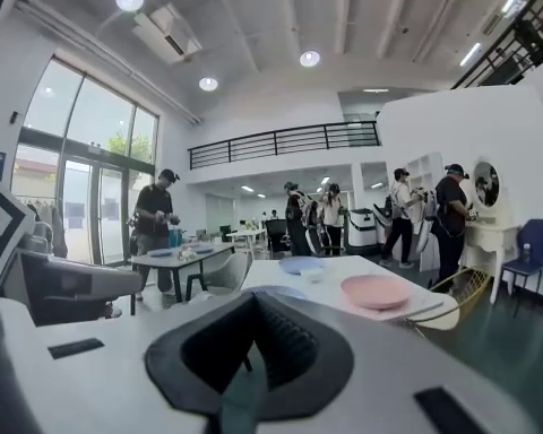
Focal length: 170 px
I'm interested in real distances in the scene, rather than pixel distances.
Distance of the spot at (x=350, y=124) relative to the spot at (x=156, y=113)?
Approximately 5.86 m.

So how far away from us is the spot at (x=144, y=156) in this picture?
Approximately 3.89 m.

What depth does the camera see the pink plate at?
Approximately 0.55 m.

